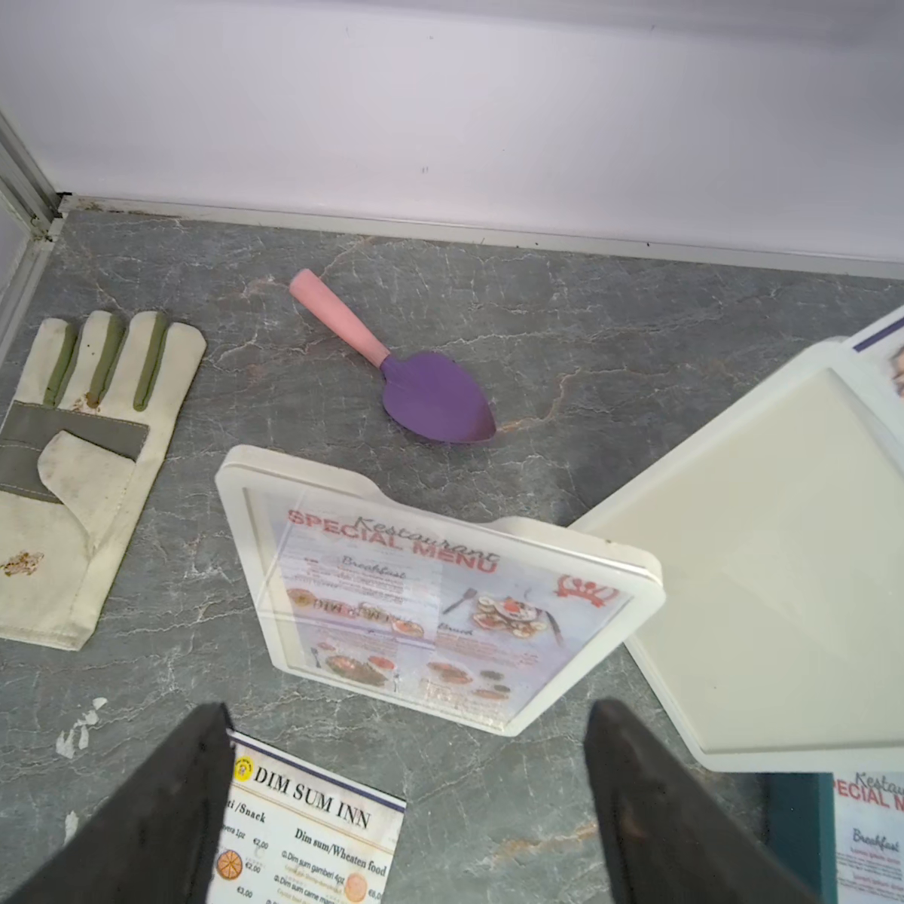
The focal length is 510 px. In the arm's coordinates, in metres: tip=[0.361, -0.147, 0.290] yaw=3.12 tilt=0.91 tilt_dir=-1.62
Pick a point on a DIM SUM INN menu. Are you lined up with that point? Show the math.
DIM SUM INN menu: at (309, 830)
Going straight down, the gripper lands at: (380, 709)
Gap right in the image ≈ -0.045 m
Gap up in the image ≈ -0.064 m
Image right, in the arm's axes = (cos(yaw), sin(yaw)) = (cos(3.12), sin(3.12)) = (-1.000, 0.022)
Image up, in the arm's axes = (-sin(yaw), cos(yaw)) = (-0.022, -1.000)
Move = gap right * image right + gap up * image up = -0.045 * (-1.000, 0.022) + (-0.064) * (-0.022, -1.000) = (0.046, 0.063) m
Goal = tip + move = (0.361, -0.147) + (0.046, 0.063) = (0.407, -0.084) m
Length of the move = sqrt(0.046^2 + 0.063^2) = 0.078 m
Lined up (within 0.02 m)? 0.078 >= 0.02, so no
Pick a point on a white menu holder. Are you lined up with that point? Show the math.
White menu holder: at (424, 610)
Going straight down, the gripper lands at: (380, 709)
Gap right in the image ≈ 0.017 m
Gap up in the image ≈ 0.040 m
Image right, in the arm's axes = (cos(yaw), sin(yaw)) = (cos(3.12), sin(3.12)) = (-1.000, 0.022)
Image up, in the arm's axes = (-sin(yaw), cos(yaw)) = (-0.022, -1.000)
Move = gap right * image right + gap up * image up = 0.017 * (-1.000, 0.022) + 0.040 * (-0.022, -1.000) = (-0.018, -0.040) m
Goal = tip + move = (0.361, -0.147) + (-0.018, -0.040) = (0.343, -0.187) m
Length of the move = sqrt((-0.018)^2 + (-0.040)^2) = 0.044 m
Lined up (within 0.02 m)? 0.044 >= 0.02, so no
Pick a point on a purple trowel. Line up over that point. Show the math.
Purple trowel: at (434, 400)
Going straight down, the gripper lands at: (380, 709)
Gap right in the image ≈ 0.041 m
Gap up in the image ≈ 0.220 m
Image right, in the arm's axes = (cos(yaw), sin(yaw)) = (cos(3.12), sin(3.12)) = (-1.000, 0.022)
Image up, in the arm's axes = (-sin(yaw), cos(yaw)) = (-0.022, -1.000)
Move = gap right * image right + gap up * image up = 0.041 * (-1.000, 0.022) + 0.220 * (-0.022, -1.000) = (-0.046, -0.219) m
Goal = tip + move = (0.361, -0.147) + (-0.046, -0.219) = (0.315, -0.366) m
Length of the move = sqrt((-0.046)^2 + (-0.219)^2) = 0.224 m
Lined up before the move (within 0.02 m)? 0.224 >= 0.02, so no
